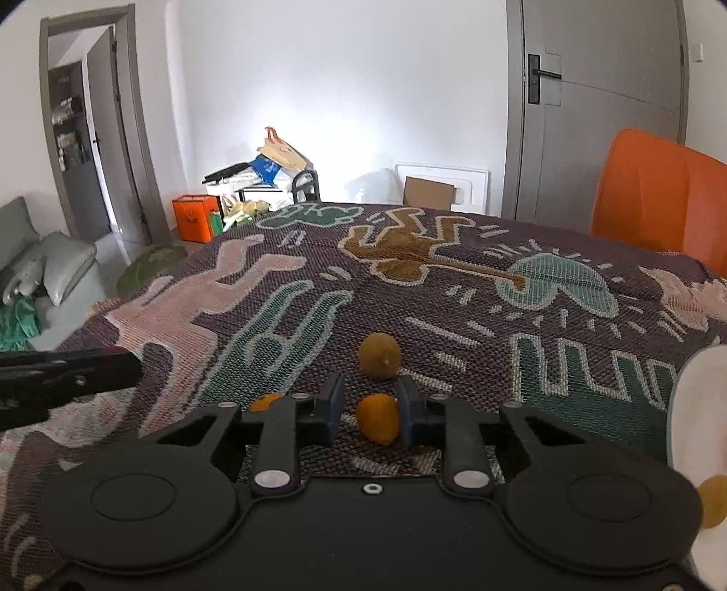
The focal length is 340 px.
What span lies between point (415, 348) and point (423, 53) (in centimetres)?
156.3

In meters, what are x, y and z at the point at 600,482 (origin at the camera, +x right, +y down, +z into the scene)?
(0.044, 0.035, 0.047)

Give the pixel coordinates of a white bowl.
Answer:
(695, 409)

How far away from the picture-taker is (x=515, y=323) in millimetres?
232

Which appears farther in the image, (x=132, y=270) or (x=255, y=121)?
(x=132, y=270)

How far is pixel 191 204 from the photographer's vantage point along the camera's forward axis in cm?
209.4

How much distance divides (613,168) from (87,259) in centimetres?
175.8

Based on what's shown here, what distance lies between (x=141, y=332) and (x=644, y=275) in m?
0.485

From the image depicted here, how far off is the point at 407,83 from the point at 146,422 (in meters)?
1.646

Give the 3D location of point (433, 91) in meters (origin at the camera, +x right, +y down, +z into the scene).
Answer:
(0.278, -0.965, 1.335)

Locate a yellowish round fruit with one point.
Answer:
(379, 362)

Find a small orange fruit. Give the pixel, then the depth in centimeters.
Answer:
(378, 418), 15.8 centimeters

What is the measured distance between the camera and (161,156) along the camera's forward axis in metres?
2.028

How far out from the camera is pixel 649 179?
451 millimetres

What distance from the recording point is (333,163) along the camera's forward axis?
173.6cm

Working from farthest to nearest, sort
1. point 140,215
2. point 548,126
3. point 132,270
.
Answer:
1. point 140,215
2. point 132,270
3. point 548,126

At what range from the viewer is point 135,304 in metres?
0.279

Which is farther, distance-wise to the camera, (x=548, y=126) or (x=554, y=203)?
(x=554, y=203)

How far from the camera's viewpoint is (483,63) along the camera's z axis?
3.836 feet

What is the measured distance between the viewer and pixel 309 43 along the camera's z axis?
1.384 metres
